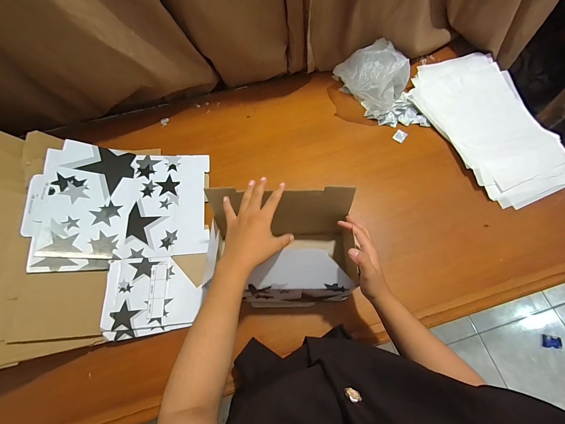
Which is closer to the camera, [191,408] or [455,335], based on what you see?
[191,408]

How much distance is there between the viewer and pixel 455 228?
58.6cm

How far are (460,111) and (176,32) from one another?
770 millimetres

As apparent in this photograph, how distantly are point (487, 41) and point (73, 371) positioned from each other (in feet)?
4.27

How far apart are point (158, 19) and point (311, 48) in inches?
14.97

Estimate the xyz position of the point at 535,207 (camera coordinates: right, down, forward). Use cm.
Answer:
(59.0, -0.9, 59.6)

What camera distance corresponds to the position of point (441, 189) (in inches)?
24.29

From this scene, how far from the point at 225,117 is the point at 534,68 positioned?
1.67m

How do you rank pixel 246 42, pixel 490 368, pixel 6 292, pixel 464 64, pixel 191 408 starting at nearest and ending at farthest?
pixel 191 408 < pixel 6 292 < pixel 246 42 < pixel 464 64 < pixel 490 368

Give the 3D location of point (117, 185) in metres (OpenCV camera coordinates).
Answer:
(-0.393, -0.063, 0.609)

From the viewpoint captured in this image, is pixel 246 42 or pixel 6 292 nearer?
pixel 6 292

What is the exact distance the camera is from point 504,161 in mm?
619

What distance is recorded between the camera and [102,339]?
0.50m

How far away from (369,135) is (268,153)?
284 millimetres

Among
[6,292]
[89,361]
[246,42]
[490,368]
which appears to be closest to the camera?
[6,292]

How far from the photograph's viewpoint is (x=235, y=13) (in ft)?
1.88

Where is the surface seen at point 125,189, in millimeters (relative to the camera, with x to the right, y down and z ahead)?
(-377, -54, 612)

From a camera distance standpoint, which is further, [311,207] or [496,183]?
[496,183]

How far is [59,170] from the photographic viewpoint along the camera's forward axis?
55.2 cm

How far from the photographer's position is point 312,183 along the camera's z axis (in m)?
0.66

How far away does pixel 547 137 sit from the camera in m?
0.63

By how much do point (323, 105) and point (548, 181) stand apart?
58.1cm

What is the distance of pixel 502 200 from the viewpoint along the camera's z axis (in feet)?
2.00
